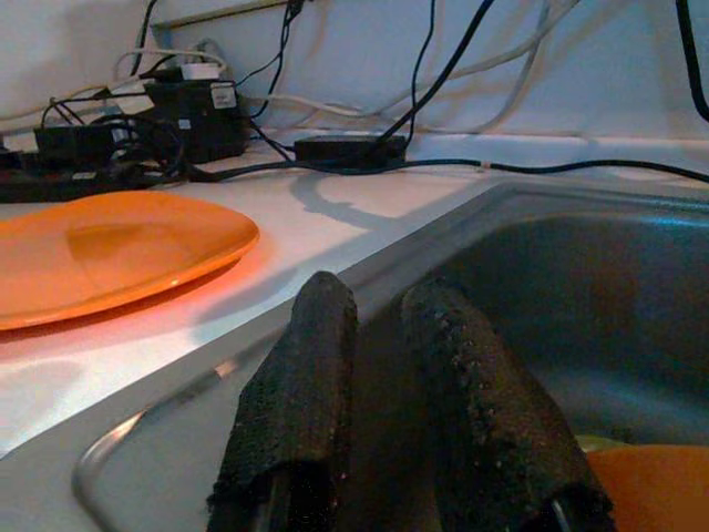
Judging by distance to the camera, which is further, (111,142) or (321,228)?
(111,142)

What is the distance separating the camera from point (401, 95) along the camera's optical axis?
50.0 cm

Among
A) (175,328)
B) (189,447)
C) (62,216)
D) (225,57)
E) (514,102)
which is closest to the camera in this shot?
(189,447)

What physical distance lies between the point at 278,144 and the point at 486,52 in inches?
11.53

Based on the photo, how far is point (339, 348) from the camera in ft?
0.239

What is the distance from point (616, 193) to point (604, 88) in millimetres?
108

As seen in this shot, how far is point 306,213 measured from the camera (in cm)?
37.8

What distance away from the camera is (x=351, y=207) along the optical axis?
38.4 centimetres

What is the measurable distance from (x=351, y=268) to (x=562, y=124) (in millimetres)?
298

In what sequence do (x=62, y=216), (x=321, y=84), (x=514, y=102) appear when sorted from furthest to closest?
(x=321, y=84) > (x=514, y=102) > (x=62, y=216)

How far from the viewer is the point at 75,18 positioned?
2.167 ft

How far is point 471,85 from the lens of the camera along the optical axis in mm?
462

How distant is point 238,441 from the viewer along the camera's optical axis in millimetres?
61

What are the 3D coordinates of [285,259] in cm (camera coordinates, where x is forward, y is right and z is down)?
(28.5, -4.4, -0.2)

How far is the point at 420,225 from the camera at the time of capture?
0.333 meters

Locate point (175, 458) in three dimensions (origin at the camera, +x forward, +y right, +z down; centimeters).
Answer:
(13.2, -5.3, 5.8)

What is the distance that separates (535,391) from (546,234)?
30.9cm

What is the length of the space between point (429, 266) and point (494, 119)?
0.267 metres

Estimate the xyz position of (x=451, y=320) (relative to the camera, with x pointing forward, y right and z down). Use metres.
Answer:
(0.078, 0.017, 0.010)

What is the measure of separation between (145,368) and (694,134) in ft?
1.463

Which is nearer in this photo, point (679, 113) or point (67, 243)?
point (67, 243)

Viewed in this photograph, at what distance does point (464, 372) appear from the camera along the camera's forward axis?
67 millimetres
